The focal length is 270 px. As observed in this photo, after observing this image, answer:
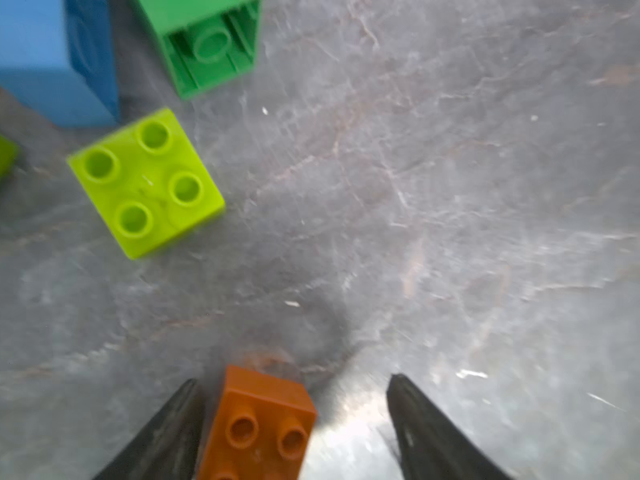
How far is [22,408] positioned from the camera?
0.251ft

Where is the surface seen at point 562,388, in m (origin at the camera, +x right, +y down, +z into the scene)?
(0.122, 0.071, 0.150)

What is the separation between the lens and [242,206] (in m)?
0.10

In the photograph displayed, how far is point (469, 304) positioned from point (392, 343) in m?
0.04

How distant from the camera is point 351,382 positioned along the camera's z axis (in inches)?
4.46

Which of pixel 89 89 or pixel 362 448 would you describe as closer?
pixel 89 89

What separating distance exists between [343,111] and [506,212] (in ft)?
0.30

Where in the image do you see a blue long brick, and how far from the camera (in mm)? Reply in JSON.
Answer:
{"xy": [35, 62], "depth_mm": 57}

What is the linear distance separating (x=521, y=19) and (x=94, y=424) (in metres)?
0.25

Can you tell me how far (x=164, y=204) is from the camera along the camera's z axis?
75mm

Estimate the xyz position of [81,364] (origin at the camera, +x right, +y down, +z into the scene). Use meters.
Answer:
(-0.081, 0.039, 0.082)

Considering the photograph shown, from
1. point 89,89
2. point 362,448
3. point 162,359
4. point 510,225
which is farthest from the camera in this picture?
point 510,225

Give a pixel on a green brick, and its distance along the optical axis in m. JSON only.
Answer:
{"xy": [210, 45], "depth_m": 0.086}

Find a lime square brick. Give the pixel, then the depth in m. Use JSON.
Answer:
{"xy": [146, 183], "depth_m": 0.074}

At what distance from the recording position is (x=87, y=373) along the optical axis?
0.08 metres

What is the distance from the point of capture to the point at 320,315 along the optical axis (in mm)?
110

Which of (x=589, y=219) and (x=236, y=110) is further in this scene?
(x=589, y=219)

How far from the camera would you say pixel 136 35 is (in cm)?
9.1

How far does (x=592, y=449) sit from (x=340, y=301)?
0.528 ft

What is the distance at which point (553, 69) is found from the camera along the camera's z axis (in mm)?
154
